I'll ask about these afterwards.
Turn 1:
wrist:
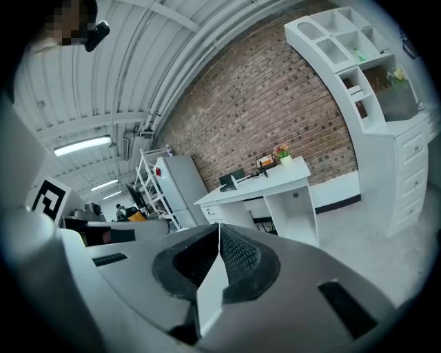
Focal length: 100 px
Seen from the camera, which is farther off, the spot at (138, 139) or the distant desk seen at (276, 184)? The spot at (138, 139).
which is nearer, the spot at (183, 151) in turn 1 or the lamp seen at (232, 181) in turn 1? The lamp seen at (232, 181) in turn 1.
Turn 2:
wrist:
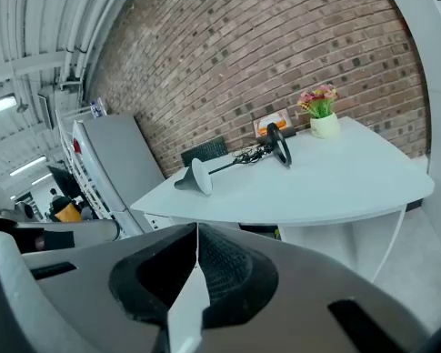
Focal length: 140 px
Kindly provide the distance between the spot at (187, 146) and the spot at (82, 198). 266.5 centimeters.
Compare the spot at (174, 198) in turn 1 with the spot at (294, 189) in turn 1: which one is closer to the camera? The spot at (294, 189) in turn 1.
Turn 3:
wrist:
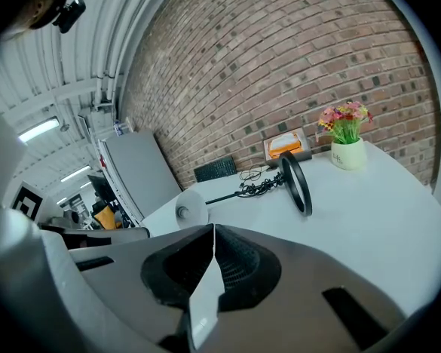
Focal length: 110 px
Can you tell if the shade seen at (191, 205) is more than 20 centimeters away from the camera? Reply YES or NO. YES.
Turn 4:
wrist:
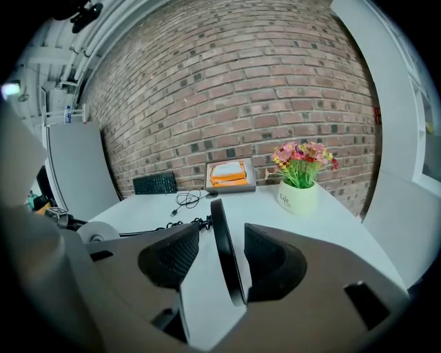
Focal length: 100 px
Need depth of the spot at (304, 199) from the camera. 22.1 centimeters.
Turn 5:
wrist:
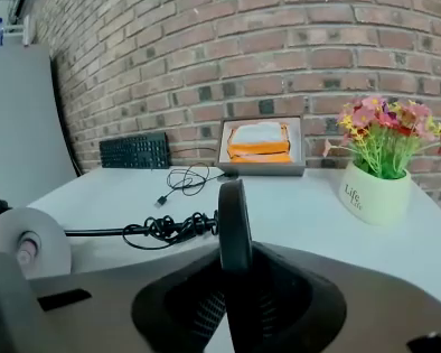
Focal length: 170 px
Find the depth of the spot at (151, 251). 25.1 centimeters.
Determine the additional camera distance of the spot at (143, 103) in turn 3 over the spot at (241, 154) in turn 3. 32.1 centimeters.
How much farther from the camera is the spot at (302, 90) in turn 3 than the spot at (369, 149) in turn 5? 18.7 centimeters.
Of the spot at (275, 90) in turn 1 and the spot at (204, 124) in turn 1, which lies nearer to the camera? The spot at (275, 90) in turn 1.
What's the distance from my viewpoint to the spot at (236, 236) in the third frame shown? 8.4 centimeters.
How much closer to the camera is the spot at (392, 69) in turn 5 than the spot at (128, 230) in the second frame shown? 92.2 centimeters.
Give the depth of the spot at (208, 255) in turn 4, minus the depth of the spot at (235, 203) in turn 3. -21.4 centimeters.
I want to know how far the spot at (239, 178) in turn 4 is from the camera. 38.8 centimeters.
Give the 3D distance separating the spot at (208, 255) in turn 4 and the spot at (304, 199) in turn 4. 26.4 centimeters.
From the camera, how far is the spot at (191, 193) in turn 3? 37.2 centimeters.
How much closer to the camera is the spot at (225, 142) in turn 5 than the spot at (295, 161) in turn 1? 42.1 centimeters.
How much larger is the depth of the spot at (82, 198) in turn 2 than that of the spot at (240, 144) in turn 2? 103.7 centimeters.
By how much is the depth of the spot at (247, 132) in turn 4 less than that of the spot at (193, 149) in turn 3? 47.6 centimeters.
